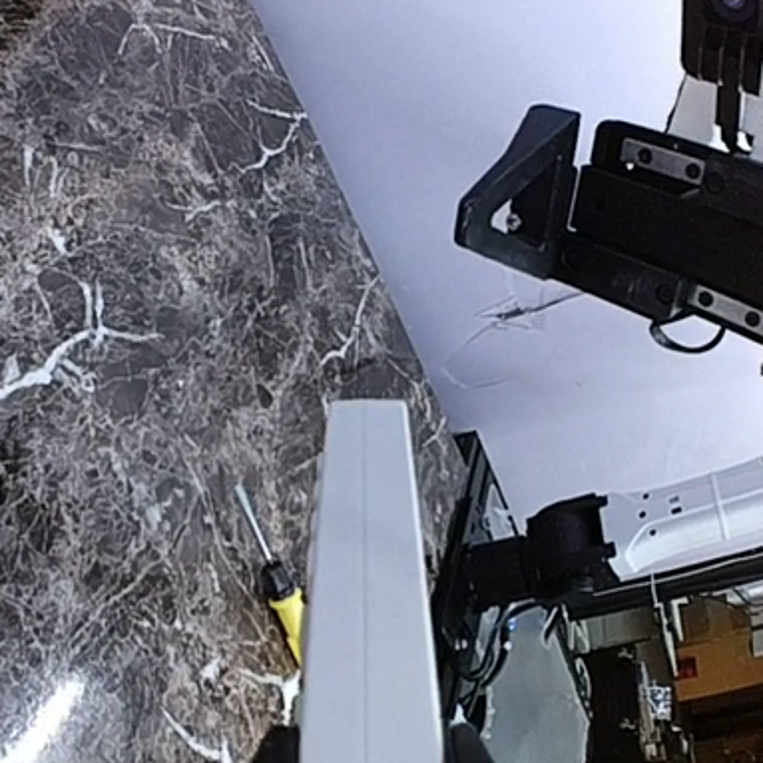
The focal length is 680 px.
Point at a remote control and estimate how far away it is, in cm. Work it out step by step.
Pixel: (365, 648)
Edges: (305, 632), (431, 632)
Span in the image = 431 - 305 = 126 px
Real span ≈ 1.9 cm
Distance = focal length * real span / span in the image = 680 * 1.9 / 126 = 10.3 cm
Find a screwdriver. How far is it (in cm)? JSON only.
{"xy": [279, 608], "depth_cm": 35.9}
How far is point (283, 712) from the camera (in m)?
0.346
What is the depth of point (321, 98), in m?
0.658
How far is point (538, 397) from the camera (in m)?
0.777
